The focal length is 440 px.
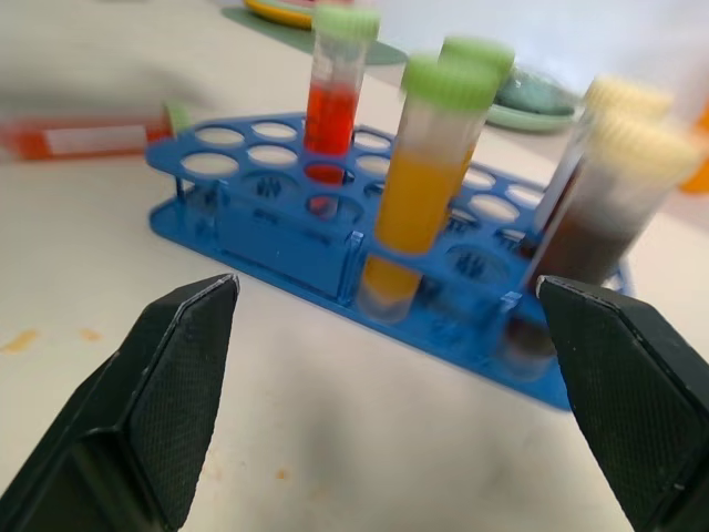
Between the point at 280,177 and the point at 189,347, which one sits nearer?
the point at 189,347

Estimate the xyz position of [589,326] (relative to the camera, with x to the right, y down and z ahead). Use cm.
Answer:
(4.4, 1.1, 8.1)

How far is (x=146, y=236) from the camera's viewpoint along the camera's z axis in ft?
0.779

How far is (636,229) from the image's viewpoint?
0.148 m

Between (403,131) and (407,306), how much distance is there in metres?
0.081

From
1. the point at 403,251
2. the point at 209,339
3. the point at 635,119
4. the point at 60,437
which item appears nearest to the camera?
the point at 60,437

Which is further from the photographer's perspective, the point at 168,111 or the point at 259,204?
the point at 168,111

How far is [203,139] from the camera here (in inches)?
9.85

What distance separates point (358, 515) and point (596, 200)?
13.4 cm

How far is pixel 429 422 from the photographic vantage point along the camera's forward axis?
180mm

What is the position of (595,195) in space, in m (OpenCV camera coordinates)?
(0.083, -0.024, 0.147)

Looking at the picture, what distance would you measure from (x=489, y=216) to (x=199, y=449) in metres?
0.195

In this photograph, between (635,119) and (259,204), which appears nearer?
(635,119)

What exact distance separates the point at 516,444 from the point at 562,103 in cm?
47.6

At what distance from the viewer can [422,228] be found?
179 millimetres

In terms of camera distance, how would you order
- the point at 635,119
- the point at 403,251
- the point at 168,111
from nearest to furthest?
the point at 635,119, the point at 403,251, the point at 168,111

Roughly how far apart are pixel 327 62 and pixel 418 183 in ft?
0.322

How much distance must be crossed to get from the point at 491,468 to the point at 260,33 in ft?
2.197

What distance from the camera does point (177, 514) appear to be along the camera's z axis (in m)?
0.068

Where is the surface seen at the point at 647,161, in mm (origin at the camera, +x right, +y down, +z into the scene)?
(93, -33, 136)

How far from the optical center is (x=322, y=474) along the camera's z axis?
0.506 ft

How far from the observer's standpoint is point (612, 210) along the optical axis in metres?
0.147

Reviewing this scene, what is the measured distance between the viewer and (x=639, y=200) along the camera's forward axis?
141 millimetres
